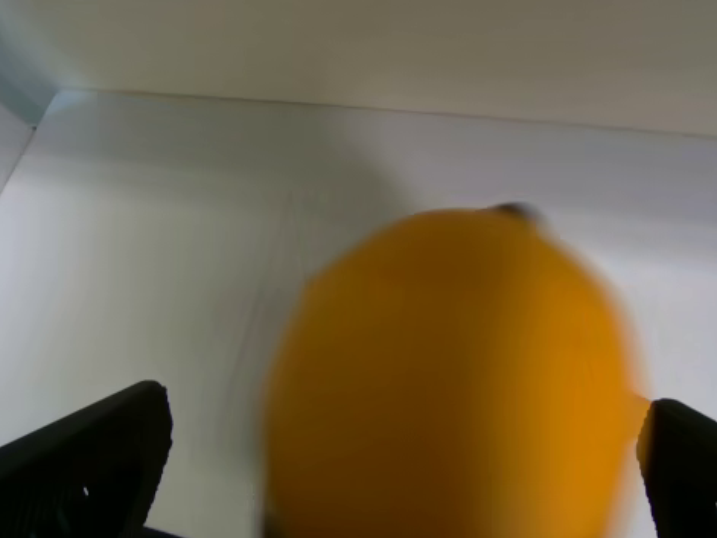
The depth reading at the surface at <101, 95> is 0.280 metres.
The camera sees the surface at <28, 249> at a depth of 0.248 metres.
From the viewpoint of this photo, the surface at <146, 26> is 0.227 metres away.
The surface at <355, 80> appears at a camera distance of 0.225 metres.
